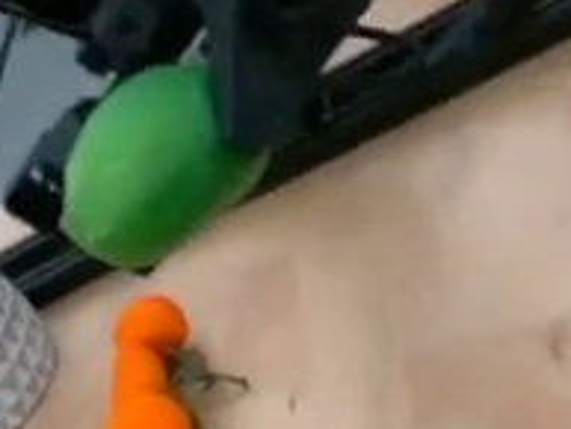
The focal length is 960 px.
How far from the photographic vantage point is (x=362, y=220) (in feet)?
1.90

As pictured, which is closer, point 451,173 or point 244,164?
point 244,164

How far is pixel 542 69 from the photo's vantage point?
0.60 metres

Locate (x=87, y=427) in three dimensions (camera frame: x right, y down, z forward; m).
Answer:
(-0.120, 0.128, 0.560)

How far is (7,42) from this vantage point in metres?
4.26

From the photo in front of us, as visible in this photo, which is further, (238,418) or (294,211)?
(294,211)

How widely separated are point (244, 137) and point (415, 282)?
0.889 ft

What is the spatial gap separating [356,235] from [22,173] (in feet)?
0.85

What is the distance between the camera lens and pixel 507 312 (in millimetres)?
472

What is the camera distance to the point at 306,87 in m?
0.29

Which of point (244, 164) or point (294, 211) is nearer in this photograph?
point (244, 164)

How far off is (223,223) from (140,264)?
37.4 cm

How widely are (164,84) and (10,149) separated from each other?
3.18 m

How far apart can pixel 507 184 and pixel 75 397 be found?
0.28 metres

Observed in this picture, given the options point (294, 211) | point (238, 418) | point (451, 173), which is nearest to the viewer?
point (238, 418)

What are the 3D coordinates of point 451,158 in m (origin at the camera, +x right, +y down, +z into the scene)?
(0.092, -0.030, 0.582)

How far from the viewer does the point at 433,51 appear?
24.86 inches

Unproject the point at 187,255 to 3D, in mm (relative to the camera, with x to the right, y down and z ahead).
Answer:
(-67, 28, 643)

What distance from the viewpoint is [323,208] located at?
607 millimetres

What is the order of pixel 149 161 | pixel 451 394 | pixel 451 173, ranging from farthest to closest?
pixel 451 173
pixel 451 394
pixel 149 161

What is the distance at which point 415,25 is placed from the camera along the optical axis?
662 millimetres

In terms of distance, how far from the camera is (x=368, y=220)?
1.888 feet

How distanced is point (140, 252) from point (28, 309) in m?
0.38
